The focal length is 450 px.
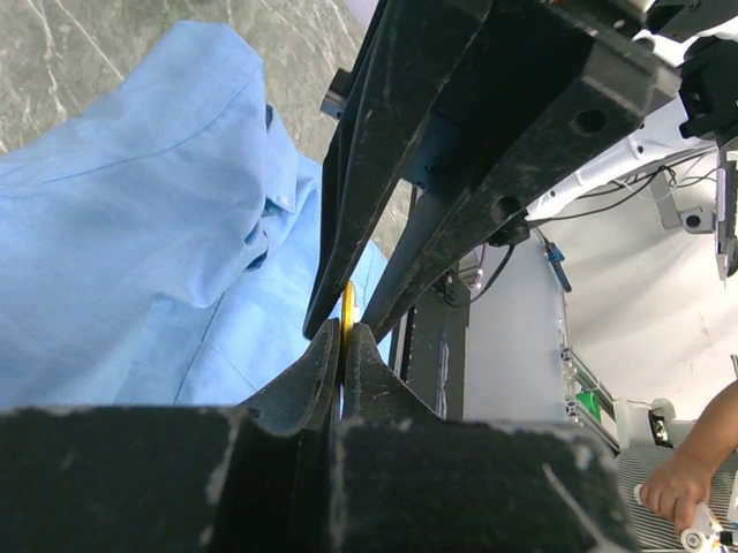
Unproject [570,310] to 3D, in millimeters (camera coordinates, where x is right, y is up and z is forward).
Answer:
(613, -94, 1359)

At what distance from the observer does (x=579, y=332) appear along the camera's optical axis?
4.602 ft

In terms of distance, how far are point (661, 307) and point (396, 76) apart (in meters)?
1.410

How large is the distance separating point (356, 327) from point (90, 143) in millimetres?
220

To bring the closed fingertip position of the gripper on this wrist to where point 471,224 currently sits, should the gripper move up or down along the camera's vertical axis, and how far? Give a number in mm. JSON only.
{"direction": "up", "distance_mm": 34}

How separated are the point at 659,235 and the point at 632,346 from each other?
411 millimetres

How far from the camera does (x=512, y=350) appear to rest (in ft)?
2.464

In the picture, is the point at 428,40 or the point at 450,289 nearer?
the point at 428,40

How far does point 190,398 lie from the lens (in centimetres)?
30.1

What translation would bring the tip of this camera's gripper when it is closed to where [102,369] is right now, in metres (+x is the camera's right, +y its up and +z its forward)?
(-0.112, -0.022, 0.049)

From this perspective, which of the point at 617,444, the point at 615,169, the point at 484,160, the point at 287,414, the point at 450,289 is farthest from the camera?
the point at 617,444

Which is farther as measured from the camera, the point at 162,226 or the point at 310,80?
the point at 310,80

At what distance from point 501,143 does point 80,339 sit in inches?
7.39

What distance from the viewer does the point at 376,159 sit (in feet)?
0.416

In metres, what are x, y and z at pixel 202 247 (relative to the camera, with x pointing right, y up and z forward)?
(-0.090, 0.018, 0.246)

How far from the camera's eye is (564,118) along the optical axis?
0.354 ft

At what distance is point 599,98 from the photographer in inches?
3.99

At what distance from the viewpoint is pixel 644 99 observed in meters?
0.102

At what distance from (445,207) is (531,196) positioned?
27 millimetres

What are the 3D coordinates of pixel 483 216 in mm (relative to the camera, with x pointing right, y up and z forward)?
(35, 19, 134)

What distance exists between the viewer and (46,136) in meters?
0.264

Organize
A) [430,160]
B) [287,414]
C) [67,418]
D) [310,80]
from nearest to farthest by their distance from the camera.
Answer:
[67,418] → [287,414] → [430,160] → [310,80]

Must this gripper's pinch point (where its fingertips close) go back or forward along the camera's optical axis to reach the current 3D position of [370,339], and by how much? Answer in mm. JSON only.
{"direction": "back", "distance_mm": 24}

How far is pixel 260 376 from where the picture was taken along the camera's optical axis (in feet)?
1.111

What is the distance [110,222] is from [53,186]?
32 millimetres

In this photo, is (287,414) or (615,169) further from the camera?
(615,169)

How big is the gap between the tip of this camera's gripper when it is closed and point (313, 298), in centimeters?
2.1
